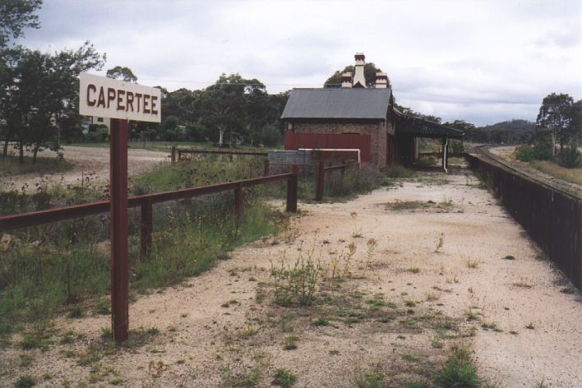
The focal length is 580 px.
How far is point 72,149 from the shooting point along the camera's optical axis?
37188 mm

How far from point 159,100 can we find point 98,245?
337cm

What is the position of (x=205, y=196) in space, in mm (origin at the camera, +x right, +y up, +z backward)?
(-1568, -53, -10594)

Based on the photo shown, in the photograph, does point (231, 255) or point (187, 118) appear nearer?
point (231, 255)

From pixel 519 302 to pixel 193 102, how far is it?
6179 centimetres

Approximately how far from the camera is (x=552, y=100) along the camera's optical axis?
234 ft

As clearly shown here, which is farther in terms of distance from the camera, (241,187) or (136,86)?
(241,187)

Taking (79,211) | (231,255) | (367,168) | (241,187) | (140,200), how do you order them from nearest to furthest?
1. (79,211)
2. (140,200)
3. (231,255)
4. (241,187)
5. (367,168)

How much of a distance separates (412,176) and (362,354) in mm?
23870

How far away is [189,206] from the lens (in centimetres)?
962

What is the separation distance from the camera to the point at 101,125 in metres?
46.8

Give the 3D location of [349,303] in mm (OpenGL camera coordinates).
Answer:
(564, -1053, -5566)

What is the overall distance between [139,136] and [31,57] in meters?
29.4

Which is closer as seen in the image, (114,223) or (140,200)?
(114,223)

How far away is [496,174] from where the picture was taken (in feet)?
56.5

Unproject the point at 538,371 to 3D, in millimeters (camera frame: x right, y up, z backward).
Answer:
(1722, -1231, -4031)

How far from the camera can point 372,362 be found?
412 cm

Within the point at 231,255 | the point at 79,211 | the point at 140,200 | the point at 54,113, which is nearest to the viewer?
the point at 79,211

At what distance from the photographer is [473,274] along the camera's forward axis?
22.5ft

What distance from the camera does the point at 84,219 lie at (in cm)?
768

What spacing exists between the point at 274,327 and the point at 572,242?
12.9 feet

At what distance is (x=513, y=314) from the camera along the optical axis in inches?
210

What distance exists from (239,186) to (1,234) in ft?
11.2
